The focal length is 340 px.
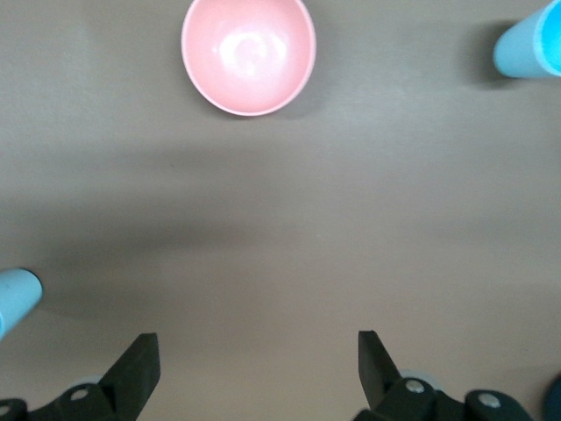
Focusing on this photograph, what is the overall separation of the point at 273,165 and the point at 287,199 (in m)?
0.05

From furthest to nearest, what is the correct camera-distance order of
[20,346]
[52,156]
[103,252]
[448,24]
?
1. [20,346]
2. [103,252]
3. [52,156]
4. [448,24]

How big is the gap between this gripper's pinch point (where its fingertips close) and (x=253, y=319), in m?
0.33

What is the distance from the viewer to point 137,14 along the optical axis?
0.38m

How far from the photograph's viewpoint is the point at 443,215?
0.44 m

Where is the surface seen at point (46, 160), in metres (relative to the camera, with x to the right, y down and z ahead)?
(-0.295, -0.063, 0.418)

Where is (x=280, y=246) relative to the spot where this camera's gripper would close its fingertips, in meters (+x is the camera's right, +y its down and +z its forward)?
(0.008, -0.013, 0.287)

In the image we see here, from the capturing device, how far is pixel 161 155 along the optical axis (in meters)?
0.42

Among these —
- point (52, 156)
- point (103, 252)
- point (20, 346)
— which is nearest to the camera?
point (52, 156)

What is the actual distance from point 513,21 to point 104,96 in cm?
48.4

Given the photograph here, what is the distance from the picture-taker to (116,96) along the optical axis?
1.316 ft

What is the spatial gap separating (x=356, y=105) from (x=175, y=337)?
1.307 ft

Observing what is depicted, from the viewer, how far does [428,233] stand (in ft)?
1.47

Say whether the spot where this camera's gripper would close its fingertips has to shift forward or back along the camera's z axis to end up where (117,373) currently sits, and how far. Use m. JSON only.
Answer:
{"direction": "back", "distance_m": 0.048}

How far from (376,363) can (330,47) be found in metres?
0.37

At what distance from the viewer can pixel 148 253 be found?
452 mm

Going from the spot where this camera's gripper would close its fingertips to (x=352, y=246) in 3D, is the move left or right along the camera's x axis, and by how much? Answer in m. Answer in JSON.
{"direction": "right", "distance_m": 0.104}

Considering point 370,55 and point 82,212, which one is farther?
point 82,212

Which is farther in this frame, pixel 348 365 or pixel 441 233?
pixel 348 365

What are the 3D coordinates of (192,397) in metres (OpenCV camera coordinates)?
(-0.137, 0.281, 0.510)

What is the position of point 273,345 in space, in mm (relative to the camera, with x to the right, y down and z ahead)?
(-14, 192, 488)

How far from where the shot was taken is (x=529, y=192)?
1.429 feet

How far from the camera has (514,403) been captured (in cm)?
9.4

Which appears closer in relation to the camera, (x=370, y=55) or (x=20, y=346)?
(x=370, y=55)

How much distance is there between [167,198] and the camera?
0.43 m

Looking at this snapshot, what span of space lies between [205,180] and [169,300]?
0.584 ft

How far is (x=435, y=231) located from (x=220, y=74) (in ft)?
1.09
